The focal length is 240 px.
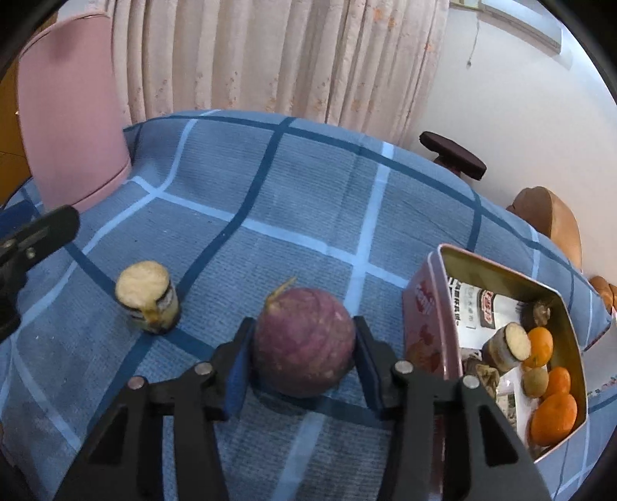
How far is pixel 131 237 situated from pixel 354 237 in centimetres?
18.4

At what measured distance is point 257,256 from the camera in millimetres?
166

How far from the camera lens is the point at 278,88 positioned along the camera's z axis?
87.6 cm

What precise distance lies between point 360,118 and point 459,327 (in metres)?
1.589

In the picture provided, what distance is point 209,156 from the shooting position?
0.206m

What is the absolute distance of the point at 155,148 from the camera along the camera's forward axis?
0.725 ft

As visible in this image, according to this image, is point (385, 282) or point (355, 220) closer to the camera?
point (385, 282)

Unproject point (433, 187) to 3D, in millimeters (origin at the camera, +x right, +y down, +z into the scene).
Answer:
(121, -70, 185)

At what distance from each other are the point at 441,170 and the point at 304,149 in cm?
13.9

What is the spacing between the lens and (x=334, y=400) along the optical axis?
10.9 centimetres

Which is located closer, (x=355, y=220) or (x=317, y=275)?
(x=317, y=275)

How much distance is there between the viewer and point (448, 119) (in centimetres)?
161.7

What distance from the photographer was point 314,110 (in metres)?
1.031

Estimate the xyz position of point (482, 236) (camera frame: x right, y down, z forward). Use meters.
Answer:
(0.175, -0.026, 0.178)

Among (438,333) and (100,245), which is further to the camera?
(100,245)

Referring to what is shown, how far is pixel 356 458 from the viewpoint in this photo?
0.088m

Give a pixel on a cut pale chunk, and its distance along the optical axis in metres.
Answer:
[149, 297], 0.101 metres

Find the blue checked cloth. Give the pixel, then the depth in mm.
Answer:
[270, 216], 191 mm

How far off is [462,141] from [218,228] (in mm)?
2445
